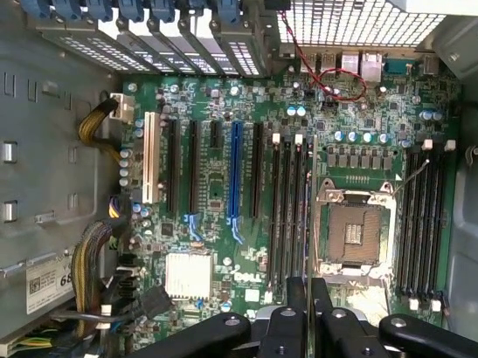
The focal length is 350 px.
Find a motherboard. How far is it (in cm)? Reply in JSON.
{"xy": [259, 182], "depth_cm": 32.4}
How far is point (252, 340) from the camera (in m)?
0.102
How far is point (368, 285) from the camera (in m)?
0.326
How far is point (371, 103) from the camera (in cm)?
32.0
